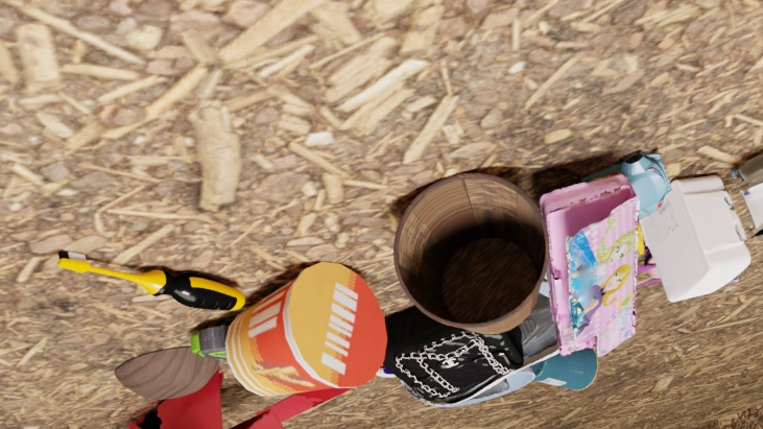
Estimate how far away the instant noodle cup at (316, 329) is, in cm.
96.0
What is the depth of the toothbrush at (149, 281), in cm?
83.5
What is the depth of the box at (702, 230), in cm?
98.8
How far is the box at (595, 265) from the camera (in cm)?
90.5
